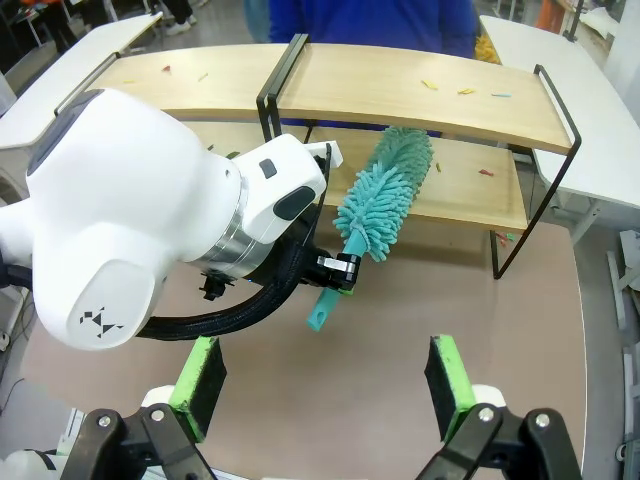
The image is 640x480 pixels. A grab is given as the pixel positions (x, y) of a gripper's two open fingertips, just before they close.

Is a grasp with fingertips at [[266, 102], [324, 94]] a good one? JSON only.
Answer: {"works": false, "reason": "finger_hits_object"}

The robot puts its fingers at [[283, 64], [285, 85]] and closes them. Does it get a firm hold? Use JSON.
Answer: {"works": false, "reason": "too_narrow"}

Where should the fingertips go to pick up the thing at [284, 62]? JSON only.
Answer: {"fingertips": [[263, 74], [306, 74]]}

